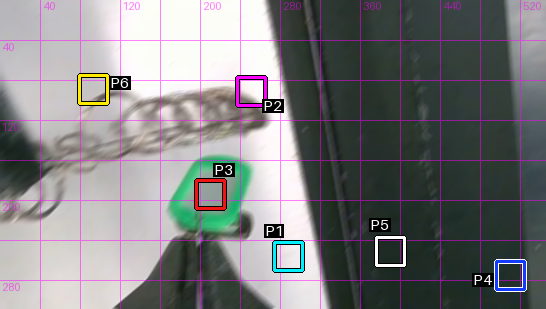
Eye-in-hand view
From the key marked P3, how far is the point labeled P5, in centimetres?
25.8 centimeters
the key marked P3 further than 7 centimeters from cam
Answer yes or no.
yes
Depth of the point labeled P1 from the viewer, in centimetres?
38.0 centimeters
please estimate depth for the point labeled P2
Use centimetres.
35.8 centimeters
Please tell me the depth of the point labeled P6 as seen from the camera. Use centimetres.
34.2 centimeters
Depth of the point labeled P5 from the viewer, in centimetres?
39.3 centimeters
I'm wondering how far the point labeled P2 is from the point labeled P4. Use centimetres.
24.3 centimeters
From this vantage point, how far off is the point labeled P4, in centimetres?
40.7 centimeters
